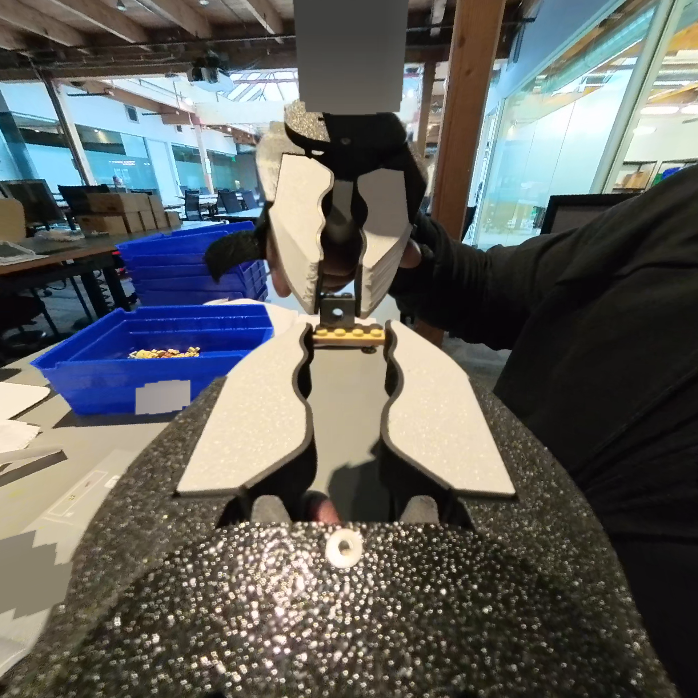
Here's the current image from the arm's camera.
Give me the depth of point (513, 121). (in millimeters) 4144 millimeters
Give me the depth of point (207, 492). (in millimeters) 61 millimeters
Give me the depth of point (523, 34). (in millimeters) 3982 millimeters
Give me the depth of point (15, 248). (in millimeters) 1518 millimeters
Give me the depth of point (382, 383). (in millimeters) 537 millimeters
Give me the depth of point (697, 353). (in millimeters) 201 millimeters
